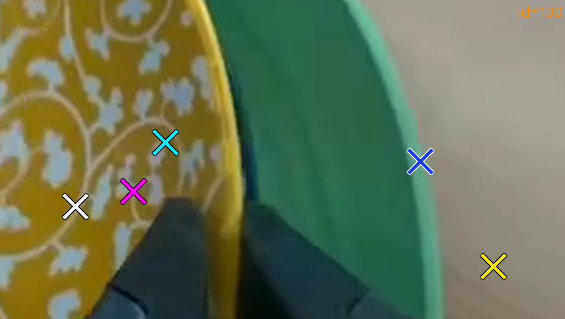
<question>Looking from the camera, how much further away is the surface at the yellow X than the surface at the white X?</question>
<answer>Approximately 23 millimetres</answer>
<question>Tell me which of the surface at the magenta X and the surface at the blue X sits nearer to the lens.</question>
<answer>The surface at the magenta X</answer>
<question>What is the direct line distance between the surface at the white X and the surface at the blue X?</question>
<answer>Approximately 77 millimetres</answer>
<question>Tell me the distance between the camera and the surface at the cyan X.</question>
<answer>Approximately 118 millimetres</answer>
